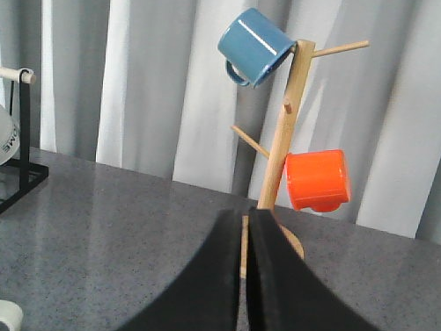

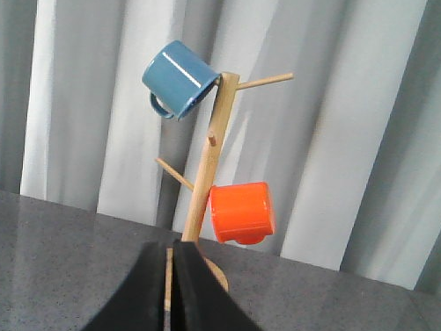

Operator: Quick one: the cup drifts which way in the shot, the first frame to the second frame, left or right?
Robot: left
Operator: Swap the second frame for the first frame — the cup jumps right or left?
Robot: right
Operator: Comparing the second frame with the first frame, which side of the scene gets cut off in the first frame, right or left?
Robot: right
